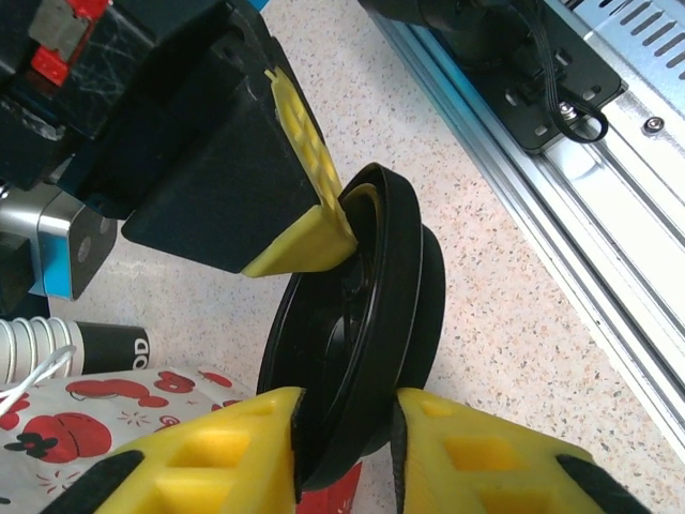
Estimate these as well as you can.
[request] The surface at (558, 198) or the surface at (352, 198), which one's closer? Tell me briefly.
[reply] That would be the surface at (352, 198).
[request] the depth at the surface at (681, 374), in mm? Tell me briefly.
[reply] Somewhere near 236mm.
[request] Answer this for the image: the surface at (119, 409) closer to the camera than the surface at (659, 96)? Return a boolean.
[reply] False
[request] What is the depth value of the surface at (248, 47), in mm? Tell me briefly.
[reply] The surface at (248, 47) sits about 105mm away.
